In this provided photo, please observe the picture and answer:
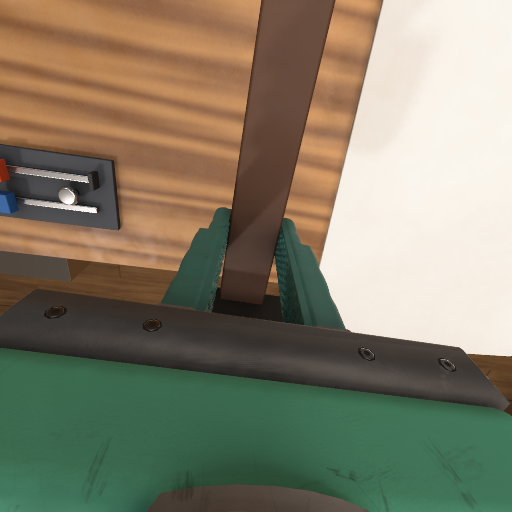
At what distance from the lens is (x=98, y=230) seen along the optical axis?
1.756 feet

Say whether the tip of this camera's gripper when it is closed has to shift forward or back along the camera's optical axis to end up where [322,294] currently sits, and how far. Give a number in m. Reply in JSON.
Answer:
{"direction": "back", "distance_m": 0.089}

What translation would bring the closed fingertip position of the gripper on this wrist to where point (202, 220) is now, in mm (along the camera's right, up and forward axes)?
(-102, 47, 320)

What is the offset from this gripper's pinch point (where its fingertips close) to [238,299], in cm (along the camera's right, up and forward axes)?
(-1.1, -5.5, 0.3)

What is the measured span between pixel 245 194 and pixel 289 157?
35mm

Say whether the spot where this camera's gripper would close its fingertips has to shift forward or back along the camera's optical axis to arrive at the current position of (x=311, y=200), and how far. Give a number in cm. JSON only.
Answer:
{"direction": "forward", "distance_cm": 30.4}

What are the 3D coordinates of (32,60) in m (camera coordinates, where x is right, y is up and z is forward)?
(-0.334, 0.292, 0.406)

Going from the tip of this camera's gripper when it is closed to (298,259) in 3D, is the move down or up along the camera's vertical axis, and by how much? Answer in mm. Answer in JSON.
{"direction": "down", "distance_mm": 23}

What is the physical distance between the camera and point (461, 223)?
1.729ft

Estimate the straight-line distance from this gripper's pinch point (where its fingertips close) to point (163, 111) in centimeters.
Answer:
34.7

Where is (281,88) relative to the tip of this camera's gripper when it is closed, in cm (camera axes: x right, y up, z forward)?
(1.6, 6.8, -6.2)

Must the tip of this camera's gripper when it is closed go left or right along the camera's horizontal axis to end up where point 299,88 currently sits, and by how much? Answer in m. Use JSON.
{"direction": "right", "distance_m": 0.025}

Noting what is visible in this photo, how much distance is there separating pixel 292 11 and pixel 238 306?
0.577ft

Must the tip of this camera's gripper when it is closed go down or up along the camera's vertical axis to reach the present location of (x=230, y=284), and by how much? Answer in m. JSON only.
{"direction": "down", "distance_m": 0.043}

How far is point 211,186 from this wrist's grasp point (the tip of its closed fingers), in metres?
0.318

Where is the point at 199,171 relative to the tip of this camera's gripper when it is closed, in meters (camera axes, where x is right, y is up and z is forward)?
(-0.099, 0.129, 0.277)

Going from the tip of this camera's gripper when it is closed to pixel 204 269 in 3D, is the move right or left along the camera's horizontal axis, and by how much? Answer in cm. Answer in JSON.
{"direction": "left", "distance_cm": 2.0}

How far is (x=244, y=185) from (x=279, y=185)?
2.2cm

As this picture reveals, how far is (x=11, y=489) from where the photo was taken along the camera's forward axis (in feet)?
0.127

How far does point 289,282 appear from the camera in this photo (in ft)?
0.431
